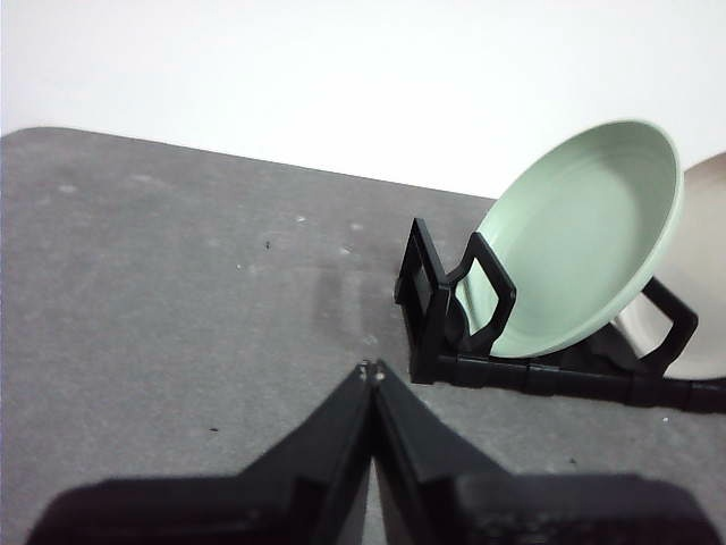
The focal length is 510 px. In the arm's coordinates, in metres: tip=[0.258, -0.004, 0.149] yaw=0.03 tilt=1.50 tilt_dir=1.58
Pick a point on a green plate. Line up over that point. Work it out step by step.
Green plate: at (579, 239)
Going straight down, the gripper lands: below the image
Error right in the image ≈ 0.166 m
Error up in the image ≈ 0.254 m
Image right, in the arm's axes = (cos(yaw), sin(yaw)) = (cos(0.03), sin(0.03)) = (1.000, 0.030)
Image up, in the arm's axes = (-sin(yaw), cos(yaw)) = (-0.030, 1.000)
Move = error right · image right + error up · image up = 0.166 · (1.000, 0.030) + 0.254 · (-0.030, 1.000) = (0.158, 0.259) m
New position = tip + move = (0.258, -0.004) + (0.158, 0.259) = (0.416, 0.255) m
Length of the move = √(0.158² + 0.259²) = 0.303 m
Already lined up (within 0.02 m)? 0.303 ≥ 0.02, so no
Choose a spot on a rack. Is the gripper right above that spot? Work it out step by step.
Rack: at (477, 342)
Going straight down, the gripper lands: below the image
Error right in the image ≈ 0.099 m
Error up in the image ≈ 0.206 m
Image right, in the arm's axes = (cos(yaw), sin(yaw)) = (cos(0.03), sin(0.03)) = (1.000, 0.030)
Image up, in the arm's axes = (-sin(yaw), cos(yaw)) = (-0.030, 1.000)
Move = error right · image right + error up · image up = 0.099 · (1.000, 0.030) + 0.206 · (-0.030, 1.000) = (0.093, 0.209) m
New position = tip + move = (0.258, -0.004) + (0.093, 0.209) = (0.351, 0.205) m
Length of the move = √(0.093² + 0.209²) = 0.229 m
Lined up (within 0.02 m)? 0.229 ≥ 0.02, so no
